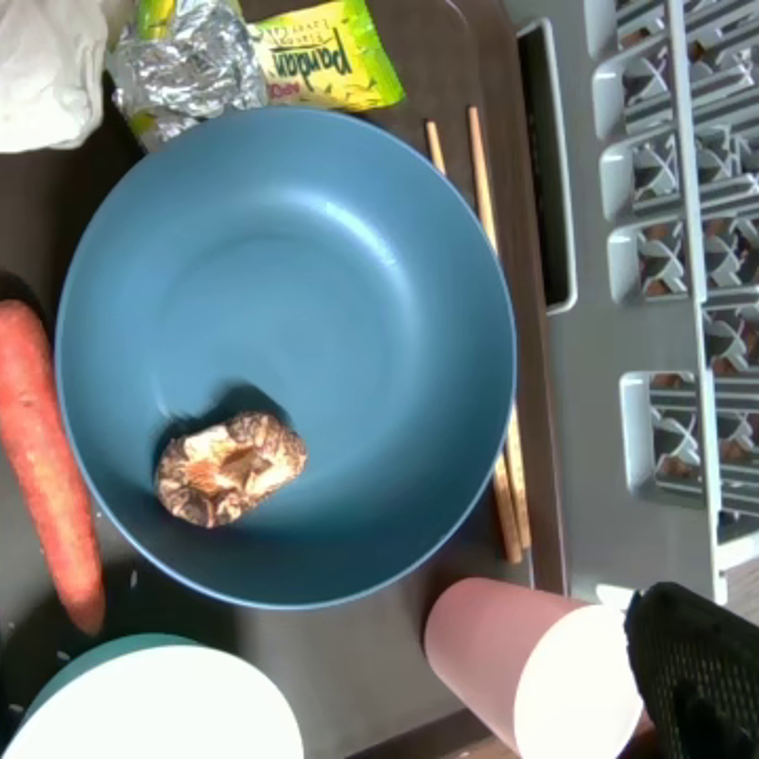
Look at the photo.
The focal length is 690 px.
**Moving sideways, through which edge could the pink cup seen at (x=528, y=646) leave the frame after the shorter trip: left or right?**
Right.

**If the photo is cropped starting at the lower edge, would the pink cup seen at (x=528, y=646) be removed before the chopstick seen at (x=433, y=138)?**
Yes.

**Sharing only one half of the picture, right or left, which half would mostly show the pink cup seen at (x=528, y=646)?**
Right.

